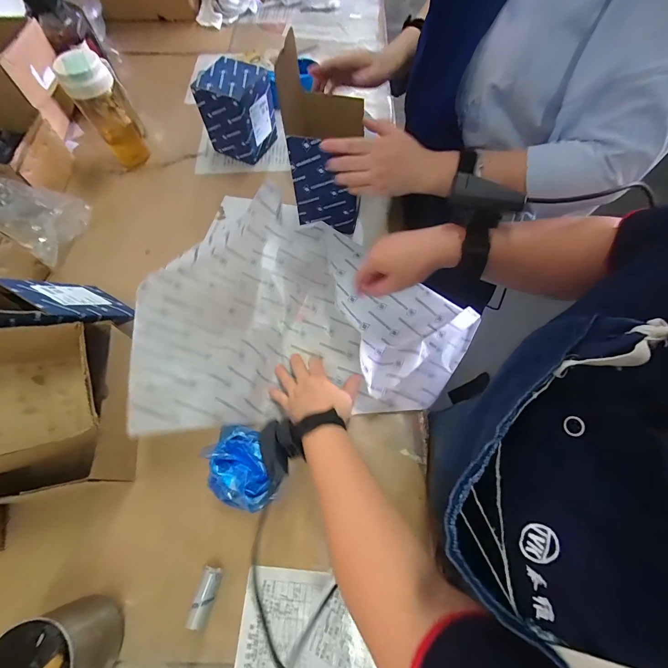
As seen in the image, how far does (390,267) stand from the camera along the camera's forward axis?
15.01 inches

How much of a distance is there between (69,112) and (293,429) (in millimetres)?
915

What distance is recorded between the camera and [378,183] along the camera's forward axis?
1.477 feet

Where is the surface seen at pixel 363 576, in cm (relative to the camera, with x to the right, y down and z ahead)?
(2.3, 18.6, 25.4)

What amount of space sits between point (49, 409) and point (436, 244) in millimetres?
525

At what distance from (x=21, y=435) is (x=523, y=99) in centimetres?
74.7

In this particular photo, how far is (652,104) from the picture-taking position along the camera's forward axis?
0.33 m

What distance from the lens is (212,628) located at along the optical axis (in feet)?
1.25

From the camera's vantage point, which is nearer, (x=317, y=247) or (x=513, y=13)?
(x=513, y=13)

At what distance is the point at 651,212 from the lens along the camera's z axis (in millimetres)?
295

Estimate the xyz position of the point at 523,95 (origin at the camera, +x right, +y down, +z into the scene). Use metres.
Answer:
(0.235, -0.295, 0.410)

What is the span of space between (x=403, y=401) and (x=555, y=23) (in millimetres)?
473

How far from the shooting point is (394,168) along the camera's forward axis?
1.428ft

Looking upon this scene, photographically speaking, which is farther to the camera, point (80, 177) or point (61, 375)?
point (80, 177)

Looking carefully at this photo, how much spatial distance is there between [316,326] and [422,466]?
0.26m

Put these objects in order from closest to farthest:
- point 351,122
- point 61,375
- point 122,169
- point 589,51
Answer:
point 589,51, point 61,375, point 351,122, point 122,169

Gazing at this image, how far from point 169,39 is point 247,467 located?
4.086 ft

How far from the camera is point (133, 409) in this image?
0.38 metres

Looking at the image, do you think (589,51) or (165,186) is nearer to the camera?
(589,51)

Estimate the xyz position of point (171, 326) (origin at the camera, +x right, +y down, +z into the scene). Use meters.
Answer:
(-0.225, -0.010, 0.457)

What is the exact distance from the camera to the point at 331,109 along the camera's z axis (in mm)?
528

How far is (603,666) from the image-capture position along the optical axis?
5.20 inches

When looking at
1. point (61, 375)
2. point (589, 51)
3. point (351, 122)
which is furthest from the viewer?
point (351, 122)
